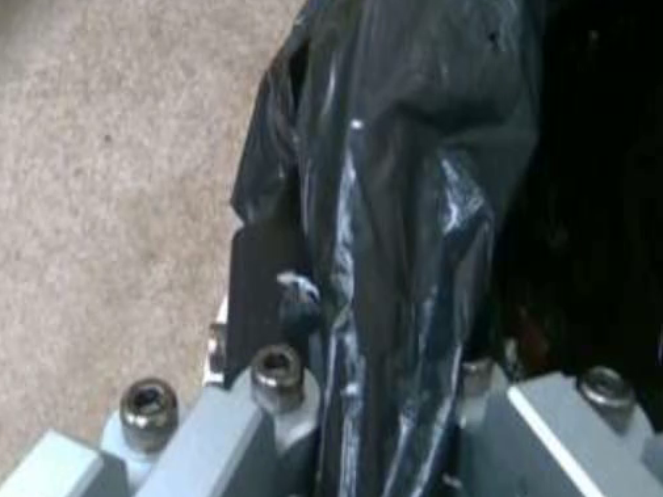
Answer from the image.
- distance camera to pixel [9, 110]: 0.581 m
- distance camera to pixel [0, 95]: 0.592 m
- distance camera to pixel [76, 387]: 0.456 m
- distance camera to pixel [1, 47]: 0.622 m
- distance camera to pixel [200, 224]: 0.515 m
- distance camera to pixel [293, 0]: 0.630 m
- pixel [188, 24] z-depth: 0.624 m
